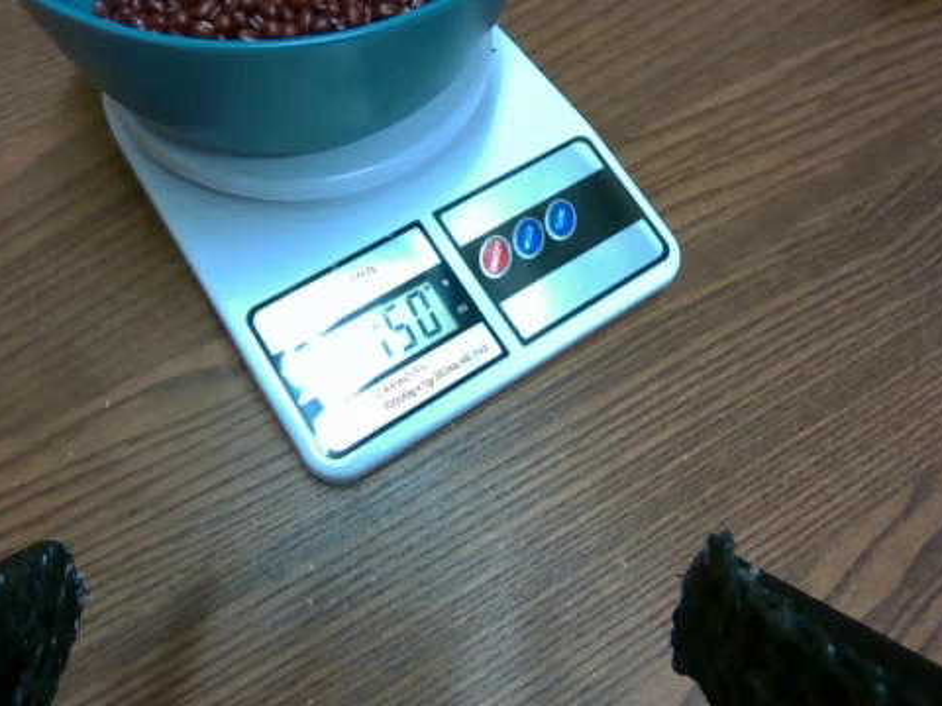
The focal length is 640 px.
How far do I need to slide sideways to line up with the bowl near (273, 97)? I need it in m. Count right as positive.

-0.029

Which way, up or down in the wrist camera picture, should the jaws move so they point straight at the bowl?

up

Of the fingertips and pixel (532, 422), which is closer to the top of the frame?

pixel (532, 422)

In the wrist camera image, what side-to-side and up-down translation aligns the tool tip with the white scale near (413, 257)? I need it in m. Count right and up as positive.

[0.008, 0.007]

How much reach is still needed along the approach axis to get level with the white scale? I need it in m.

0.137

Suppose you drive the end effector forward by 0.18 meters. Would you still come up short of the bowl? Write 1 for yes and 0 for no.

0

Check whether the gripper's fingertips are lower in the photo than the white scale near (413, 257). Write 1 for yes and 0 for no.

1

